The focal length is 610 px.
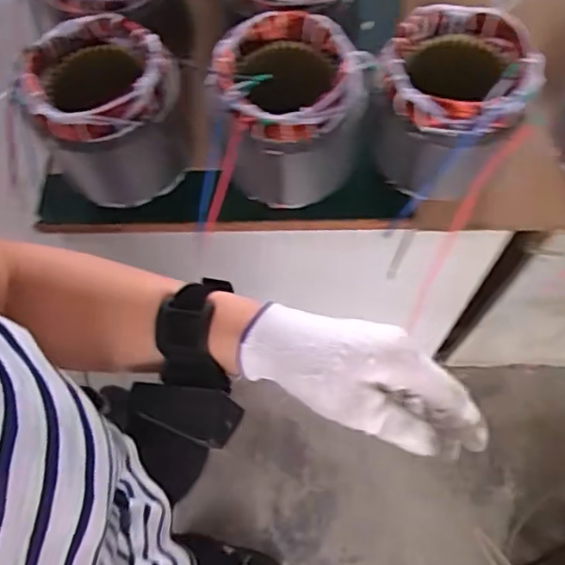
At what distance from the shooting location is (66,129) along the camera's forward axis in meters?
0.577

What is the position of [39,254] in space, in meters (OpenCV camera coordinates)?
(-0.159, -0.018, 0.397)

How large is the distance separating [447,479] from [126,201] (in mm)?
971

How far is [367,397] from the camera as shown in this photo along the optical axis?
339mm

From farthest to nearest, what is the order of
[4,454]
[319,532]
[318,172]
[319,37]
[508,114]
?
[319,532]
[318,172]
[319,37]
[508,114]
[4,454]

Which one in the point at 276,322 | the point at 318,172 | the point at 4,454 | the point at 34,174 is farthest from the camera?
the point at 34,174

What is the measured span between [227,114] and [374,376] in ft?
1.116

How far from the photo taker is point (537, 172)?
2.262 ft

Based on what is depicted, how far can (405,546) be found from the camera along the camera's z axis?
51.32 inches

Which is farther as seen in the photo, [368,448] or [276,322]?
[368,448]

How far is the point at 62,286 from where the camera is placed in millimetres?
386

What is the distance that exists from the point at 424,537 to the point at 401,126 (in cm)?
100.9

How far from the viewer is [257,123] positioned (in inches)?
21.49

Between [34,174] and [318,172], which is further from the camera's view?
[34,174]

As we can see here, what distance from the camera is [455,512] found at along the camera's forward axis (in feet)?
4.259

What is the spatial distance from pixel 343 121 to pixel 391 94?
53 mm

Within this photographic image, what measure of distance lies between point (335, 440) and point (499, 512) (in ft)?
1.234

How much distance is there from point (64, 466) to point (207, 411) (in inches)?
4.19

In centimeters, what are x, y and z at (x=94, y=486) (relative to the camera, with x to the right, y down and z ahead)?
(-9.0, 9.7, 29.5)

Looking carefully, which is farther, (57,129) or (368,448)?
(368,448)

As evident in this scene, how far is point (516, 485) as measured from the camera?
1.351m

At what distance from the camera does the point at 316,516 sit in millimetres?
1344

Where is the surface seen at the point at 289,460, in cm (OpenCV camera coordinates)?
(1.7, 39.5, 136.7)
